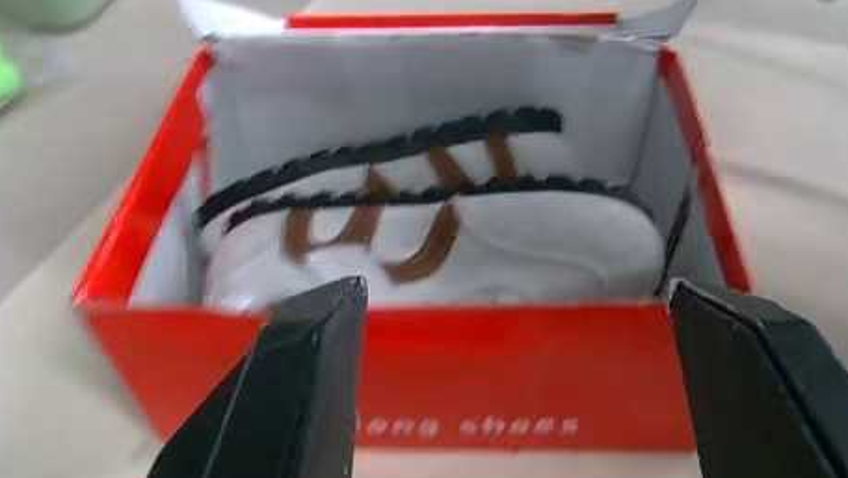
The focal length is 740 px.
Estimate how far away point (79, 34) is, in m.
0.49
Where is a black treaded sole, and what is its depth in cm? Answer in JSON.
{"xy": [506, 121], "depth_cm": 30.5}
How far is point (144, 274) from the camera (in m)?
0.24
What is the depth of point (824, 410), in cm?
6.6
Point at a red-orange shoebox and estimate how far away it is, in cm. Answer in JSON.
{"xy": [506, 397], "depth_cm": 24.1}
